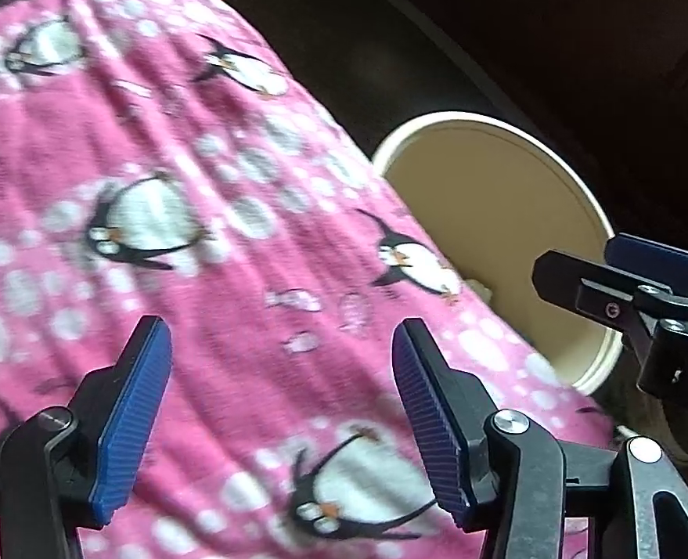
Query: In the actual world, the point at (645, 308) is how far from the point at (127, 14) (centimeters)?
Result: roughly 30.2 cm
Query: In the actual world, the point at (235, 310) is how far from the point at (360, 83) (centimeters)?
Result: roughly 94.8 cm
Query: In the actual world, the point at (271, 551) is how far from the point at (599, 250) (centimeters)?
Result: roughly 39.6 cm
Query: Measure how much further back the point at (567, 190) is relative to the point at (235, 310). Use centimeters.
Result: Looks like 24.3 cm.
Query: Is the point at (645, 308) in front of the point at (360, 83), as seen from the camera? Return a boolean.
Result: true
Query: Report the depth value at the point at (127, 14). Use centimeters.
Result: Its depth is about 23.7 cm.
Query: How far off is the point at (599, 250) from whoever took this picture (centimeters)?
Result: It's roughly 42.0 cm from the lens.
